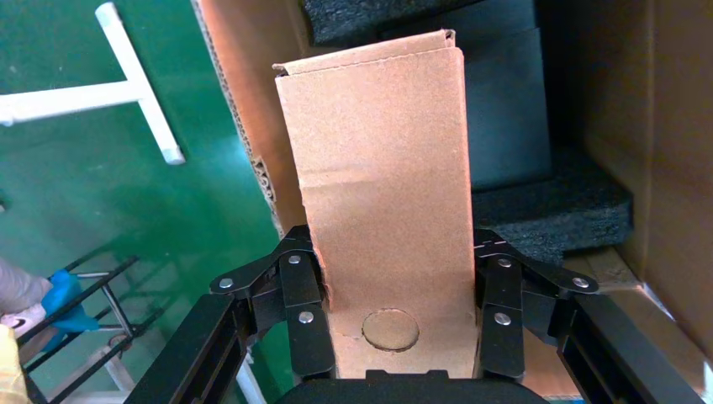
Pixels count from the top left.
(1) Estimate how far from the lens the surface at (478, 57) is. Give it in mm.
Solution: 408 mm.
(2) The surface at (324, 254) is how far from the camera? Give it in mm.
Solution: 129 mm.
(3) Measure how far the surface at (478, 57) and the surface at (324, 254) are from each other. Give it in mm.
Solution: 365 mm.
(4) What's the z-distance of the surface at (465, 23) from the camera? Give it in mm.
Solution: 394 mm.
